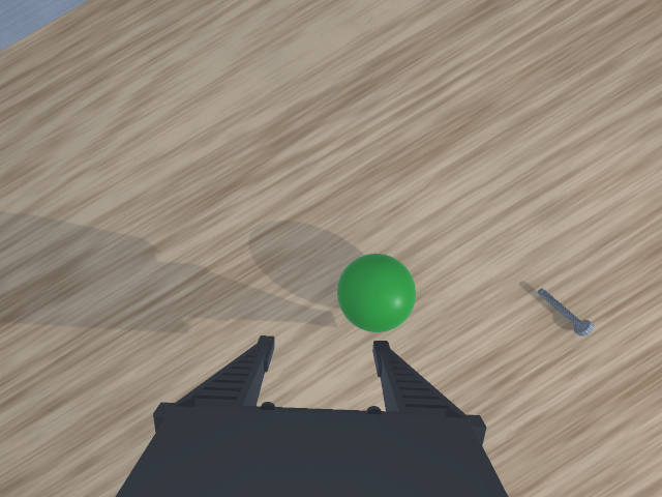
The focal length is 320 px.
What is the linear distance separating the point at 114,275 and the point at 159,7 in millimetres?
165

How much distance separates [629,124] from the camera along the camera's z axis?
189mm

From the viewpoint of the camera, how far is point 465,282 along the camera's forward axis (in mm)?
184

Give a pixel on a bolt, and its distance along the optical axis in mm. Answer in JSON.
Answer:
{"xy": [579, 325], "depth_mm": 176}

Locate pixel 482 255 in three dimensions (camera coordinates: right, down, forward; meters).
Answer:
(0.087, 0.004, 0.185)

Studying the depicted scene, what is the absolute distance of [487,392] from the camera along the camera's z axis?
0.590 feet

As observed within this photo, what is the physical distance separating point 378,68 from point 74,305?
226 mm

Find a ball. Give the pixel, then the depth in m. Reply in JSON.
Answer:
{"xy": [377, 292], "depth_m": 0.145}

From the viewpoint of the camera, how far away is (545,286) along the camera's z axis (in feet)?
0.602

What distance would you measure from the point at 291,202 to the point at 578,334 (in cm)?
17.7

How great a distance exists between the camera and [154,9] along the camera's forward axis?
0.647 ft

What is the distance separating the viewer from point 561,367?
180 mm

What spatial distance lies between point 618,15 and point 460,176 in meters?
0.139

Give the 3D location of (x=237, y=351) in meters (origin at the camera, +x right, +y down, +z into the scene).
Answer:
(-0.053, 0.059, 0.183)

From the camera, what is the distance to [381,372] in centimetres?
14.6

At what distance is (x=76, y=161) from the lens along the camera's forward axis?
0.191m
